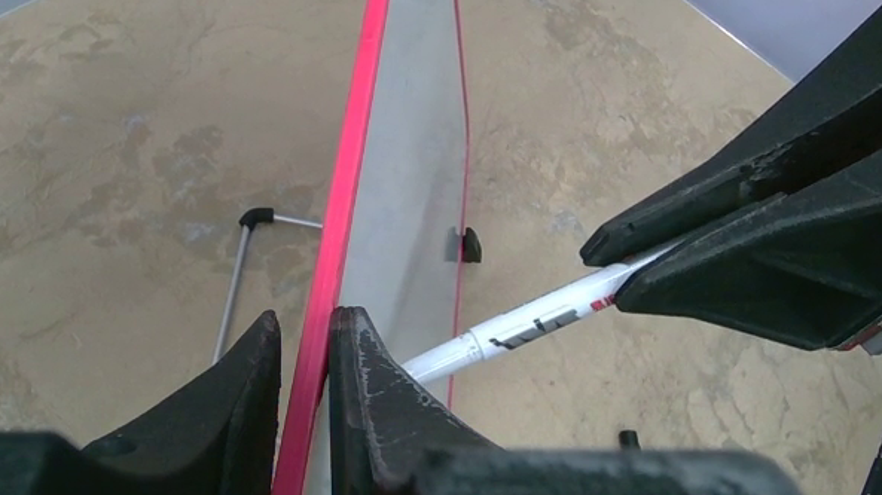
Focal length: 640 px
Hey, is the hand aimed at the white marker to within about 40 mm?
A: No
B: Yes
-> A
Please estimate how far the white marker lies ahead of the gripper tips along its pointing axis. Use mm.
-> 10 mm.
